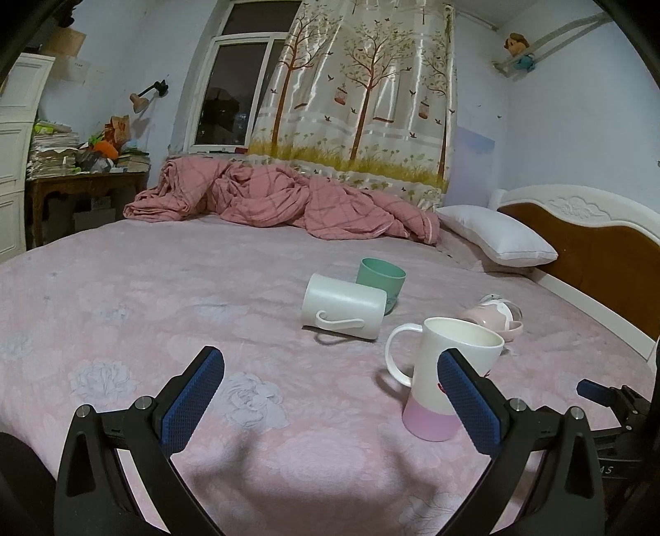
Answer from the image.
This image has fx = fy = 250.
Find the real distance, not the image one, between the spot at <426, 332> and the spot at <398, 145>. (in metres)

1.343 metres

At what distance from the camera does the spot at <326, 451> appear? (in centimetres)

16.7 centimetres

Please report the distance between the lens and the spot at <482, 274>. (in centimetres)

90.2 centimetres

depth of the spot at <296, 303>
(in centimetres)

44.2 centimetres

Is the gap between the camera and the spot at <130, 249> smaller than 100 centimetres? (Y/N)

Y

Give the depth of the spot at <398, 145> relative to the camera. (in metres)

1.251 metres

